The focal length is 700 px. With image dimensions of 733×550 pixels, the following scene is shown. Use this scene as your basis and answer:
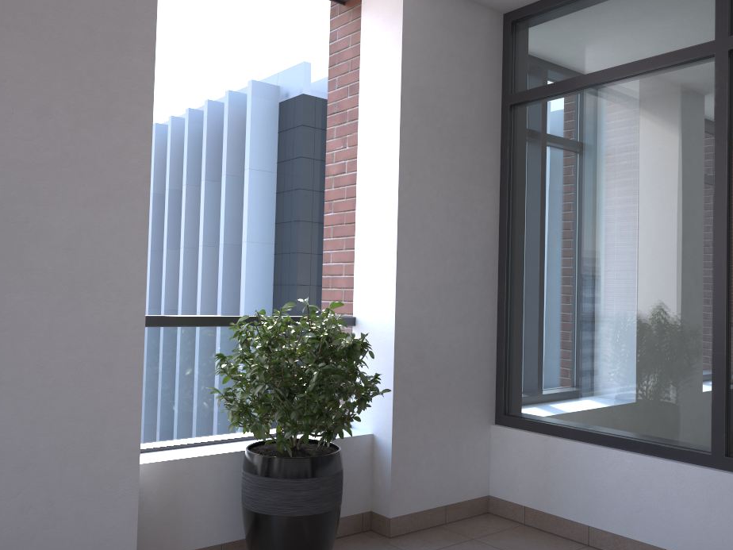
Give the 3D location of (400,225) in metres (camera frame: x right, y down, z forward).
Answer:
(0.17, -0.26, 3.61)

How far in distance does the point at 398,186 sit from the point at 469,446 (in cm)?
150

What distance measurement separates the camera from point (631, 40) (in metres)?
3.50

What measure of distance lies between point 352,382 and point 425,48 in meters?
1.90

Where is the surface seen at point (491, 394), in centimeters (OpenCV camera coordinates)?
(72, 68, 404)

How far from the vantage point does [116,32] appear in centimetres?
271

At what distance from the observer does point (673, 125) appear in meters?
3.32

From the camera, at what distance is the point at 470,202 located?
12.9 feet

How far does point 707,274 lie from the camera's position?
10.4ft

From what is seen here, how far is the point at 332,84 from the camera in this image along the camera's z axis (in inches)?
161

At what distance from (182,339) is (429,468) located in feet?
4.82

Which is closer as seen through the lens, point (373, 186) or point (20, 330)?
point (20, 330)

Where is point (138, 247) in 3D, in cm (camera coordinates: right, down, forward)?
(-89, -11, 276)

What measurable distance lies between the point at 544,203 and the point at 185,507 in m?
2.40

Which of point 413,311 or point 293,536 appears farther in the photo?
point 413,311

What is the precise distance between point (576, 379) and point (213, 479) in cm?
189

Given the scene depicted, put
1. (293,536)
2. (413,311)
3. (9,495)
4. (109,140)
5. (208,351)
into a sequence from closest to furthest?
(9,495), (109,140), (293,536), (208,351), (413,311)

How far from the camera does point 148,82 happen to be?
279cm

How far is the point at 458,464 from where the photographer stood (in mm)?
3865

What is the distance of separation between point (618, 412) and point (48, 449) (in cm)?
257

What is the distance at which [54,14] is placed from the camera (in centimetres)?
257

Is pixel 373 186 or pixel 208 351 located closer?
pixel 208 351

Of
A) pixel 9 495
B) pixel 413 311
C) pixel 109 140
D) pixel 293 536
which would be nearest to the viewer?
pixel 9 495
